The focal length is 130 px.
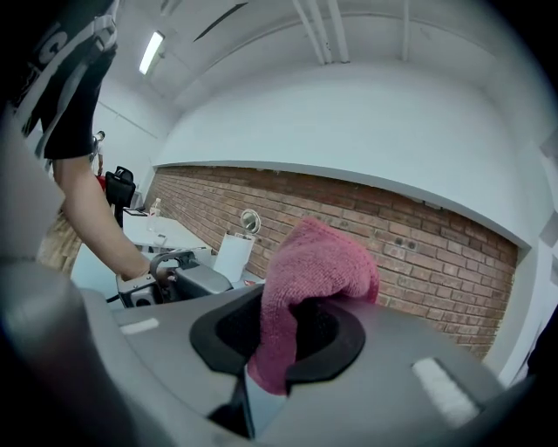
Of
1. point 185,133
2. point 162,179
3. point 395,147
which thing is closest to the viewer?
point 395,147

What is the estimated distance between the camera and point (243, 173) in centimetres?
99.6

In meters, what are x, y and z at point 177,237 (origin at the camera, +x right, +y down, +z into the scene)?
(-0.797, 0.133, 0.848)

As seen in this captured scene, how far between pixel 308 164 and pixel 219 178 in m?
0.864

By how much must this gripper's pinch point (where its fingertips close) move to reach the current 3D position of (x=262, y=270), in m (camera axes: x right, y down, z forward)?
(-0.104, 0.246, 0.637)

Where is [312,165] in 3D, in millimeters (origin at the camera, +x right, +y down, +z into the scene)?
(155, -272, 623)

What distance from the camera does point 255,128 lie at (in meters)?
0.870

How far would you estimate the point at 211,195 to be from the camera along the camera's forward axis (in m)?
1.107

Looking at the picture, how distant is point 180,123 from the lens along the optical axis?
2.005 meters

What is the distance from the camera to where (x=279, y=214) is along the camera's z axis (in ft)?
2.577

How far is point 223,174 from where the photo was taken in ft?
3.630

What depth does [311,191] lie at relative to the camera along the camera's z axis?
736 mm

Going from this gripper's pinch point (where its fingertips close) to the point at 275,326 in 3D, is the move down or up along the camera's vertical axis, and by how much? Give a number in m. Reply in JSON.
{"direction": "down", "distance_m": 0.019}

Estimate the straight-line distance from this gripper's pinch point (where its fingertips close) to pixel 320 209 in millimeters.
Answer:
634

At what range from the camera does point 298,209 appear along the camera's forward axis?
74.4 centimetres

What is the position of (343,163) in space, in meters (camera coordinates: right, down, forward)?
(0.293, -0.264, 0.559)

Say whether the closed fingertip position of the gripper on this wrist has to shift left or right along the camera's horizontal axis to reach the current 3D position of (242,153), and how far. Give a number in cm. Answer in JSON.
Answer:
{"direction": "left", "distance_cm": 26.9}

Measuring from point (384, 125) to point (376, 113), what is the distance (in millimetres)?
112

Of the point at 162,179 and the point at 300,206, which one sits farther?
the point at 162,179

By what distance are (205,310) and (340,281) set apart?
79mm

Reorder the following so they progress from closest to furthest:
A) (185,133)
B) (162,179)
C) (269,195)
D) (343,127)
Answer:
1. (343,127)
2. (269,195)
3. (185,133)
4. (162,179)

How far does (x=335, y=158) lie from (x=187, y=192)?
1576mm

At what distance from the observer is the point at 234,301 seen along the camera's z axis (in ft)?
0.226

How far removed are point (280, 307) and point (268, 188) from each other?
84.1 centimetres

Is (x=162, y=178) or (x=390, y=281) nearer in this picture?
(x=390, y=281)

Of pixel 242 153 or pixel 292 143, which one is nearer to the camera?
pixel 292 143

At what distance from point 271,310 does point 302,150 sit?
2.438ft
